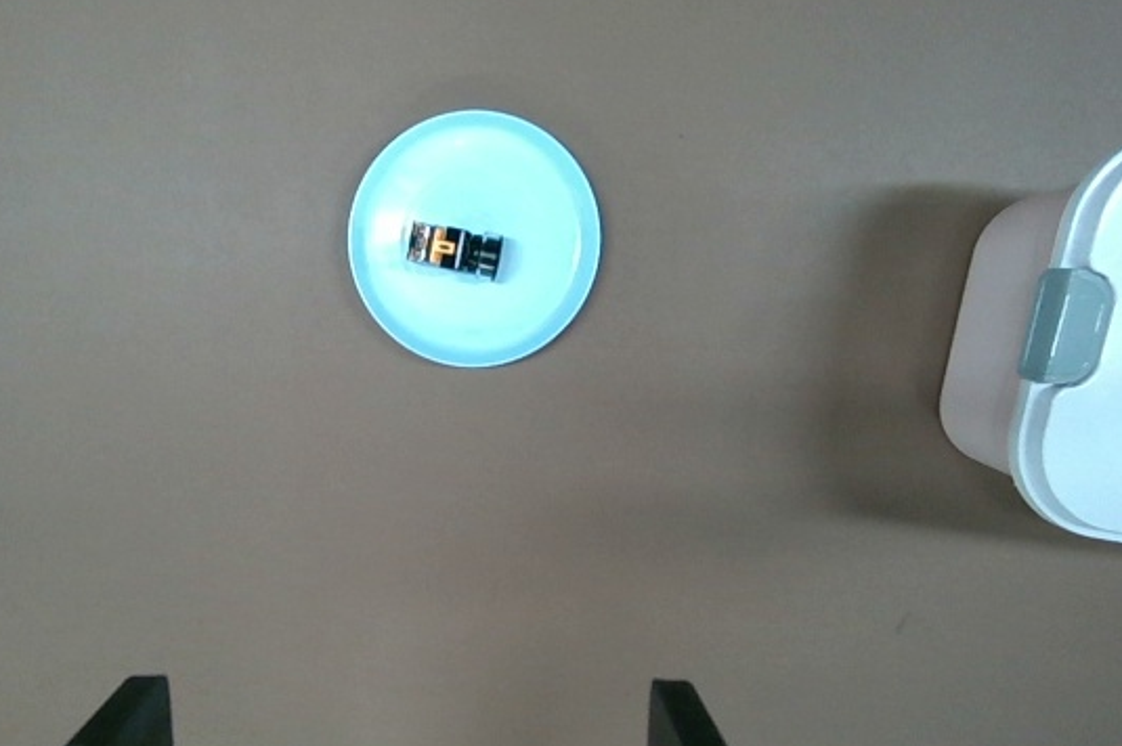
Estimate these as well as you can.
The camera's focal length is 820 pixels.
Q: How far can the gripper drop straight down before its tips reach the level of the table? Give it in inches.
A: 18.8 inches
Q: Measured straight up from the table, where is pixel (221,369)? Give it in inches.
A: 0.0 inches
